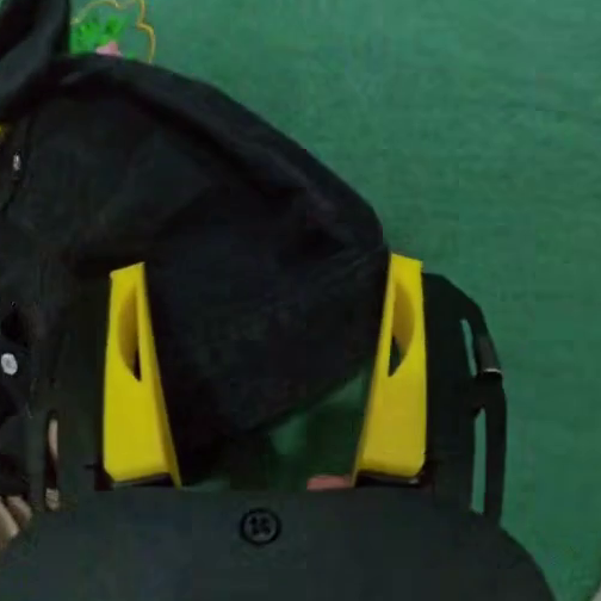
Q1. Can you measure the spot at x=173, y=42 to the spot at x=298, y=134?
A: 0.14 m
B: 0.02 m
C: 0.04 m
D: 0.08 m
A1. A

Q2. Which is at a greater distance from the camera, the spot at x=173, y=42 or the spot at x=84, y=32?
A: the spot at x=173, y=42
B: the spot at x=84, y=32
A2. B

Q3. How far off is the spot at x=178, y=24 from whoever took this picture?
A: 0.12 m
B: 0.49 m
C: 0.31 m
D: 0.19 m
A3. D

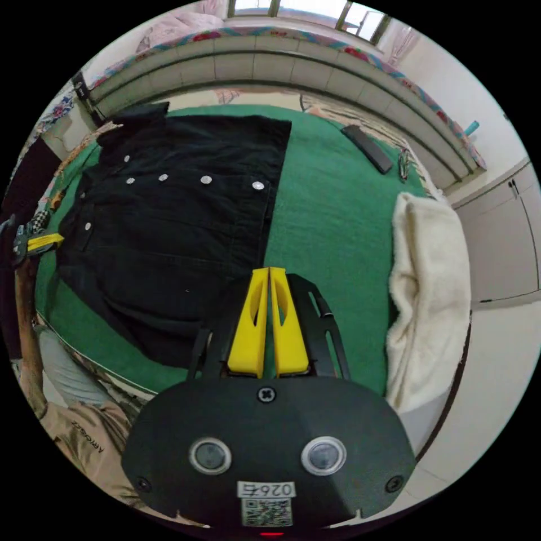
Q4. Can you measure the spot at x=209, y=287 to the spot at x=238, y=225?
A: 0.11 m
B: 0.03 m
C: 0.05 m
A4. A

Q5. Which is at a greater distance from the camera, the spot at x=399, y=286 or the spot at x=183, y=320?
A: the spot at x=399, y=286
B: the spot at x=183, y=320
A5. A

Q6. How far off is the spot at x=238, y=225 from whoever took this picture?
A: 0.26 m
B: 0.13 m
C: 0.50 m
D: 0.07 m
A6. A

